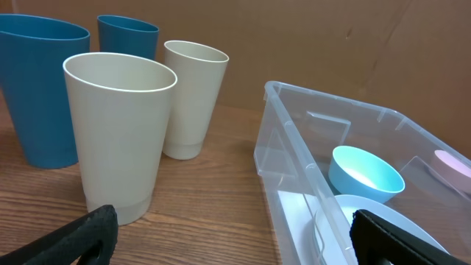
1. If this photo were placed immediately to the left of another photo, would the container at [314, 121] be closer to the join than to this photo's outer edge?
yes
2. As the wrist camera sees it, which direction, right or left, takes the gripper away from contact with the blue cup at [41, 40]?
right
